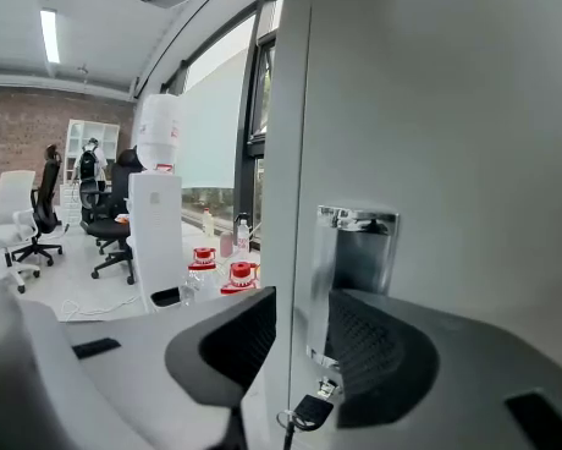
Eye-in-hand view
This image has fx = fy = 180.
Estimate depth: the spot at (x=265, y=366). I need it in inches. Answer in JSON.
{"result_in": 6}
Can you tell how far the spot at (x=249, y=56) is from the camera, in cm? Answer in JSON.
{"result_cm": 107}
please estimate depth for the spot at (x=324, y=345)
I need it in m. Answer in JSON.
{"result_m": 0.11}
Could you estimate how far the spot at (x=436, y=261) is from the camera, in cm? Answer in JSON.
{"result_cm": 7}
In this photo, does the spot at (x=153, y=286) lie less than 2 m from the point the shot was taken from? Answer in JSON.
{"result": true}
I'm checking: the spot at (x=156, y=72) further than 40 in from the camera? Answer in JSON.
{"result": true}
